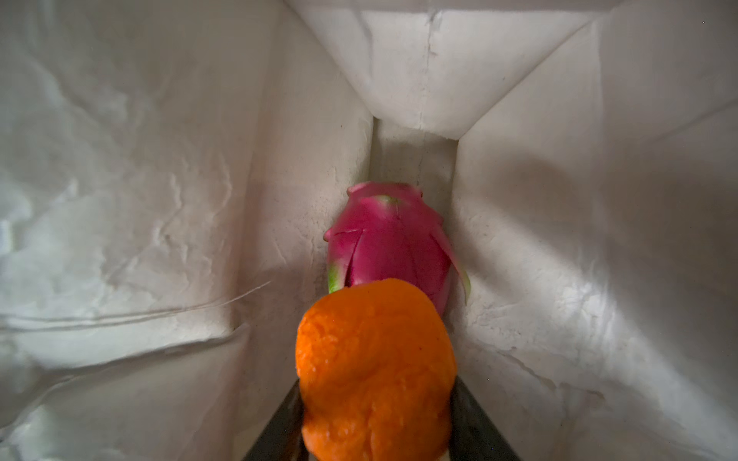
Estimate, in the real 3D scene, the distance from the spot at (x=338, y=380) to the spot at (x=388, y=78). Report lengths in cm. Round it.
About 14 centimeters.
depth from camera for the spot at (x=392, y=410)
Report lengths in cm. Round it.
That's 7 centimeters.
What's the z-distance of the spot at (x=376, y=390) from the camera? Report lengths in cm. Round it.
That's 7 centimeters.
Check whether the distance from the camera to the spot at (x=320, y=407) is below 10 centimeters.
yes
